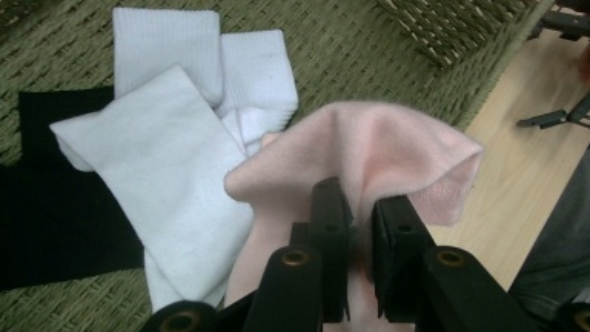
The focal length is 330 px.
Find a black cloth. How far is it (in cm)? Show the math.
Pixel: (68, 239)
Edge pixels: (41, 93), (71, 279)
Apparent size = √((71 - 41)² + (279 - 93)²) = 188 px
Real size ≈ 12.0 cm
Distance from the camera = focal length · real size / apparent size = 330 · 12.0 / 188 = 21.1 cm
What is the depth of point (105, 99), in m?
0.22
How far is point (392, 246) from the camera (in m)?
0.08
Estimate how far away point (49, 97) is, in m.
0.21
